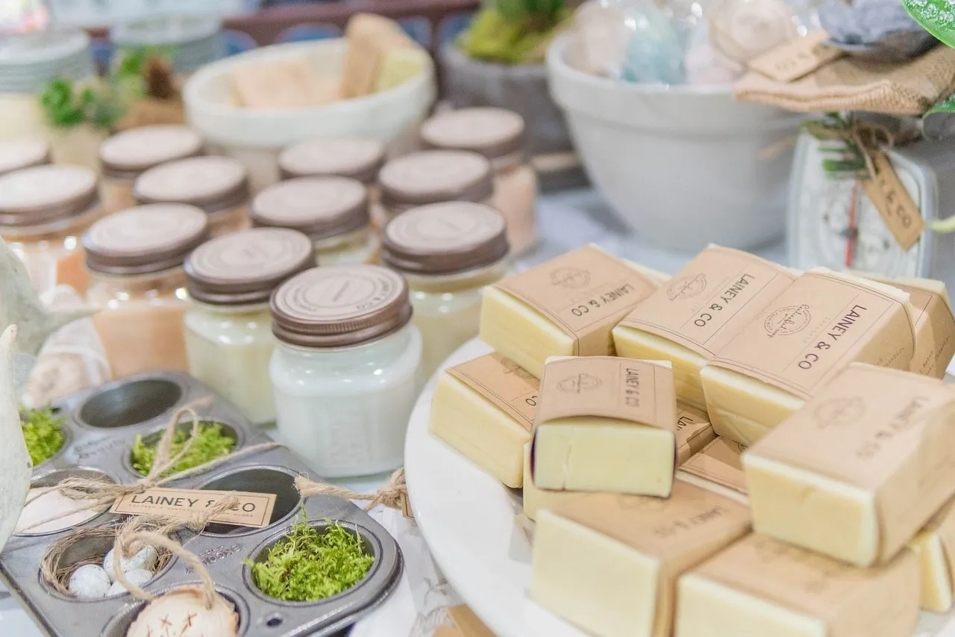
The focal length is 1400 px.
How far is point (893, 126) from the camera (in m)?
0.76
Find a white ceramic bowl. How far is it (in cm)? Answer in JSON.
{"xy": [679, 156], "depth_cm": 88.8}
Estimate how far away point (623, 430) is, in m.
0.60
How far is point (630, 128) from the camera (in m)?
0.89
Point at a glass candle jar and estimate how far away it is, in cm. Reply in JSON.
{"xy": [346, 368], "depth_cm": 75.7}
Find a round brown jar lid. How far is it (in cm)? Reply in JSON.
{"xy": [340, 306], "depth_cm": 74.9}
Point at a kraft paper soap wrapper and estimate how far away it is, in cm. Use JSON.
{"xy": [803, 350], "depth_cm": 63.0}
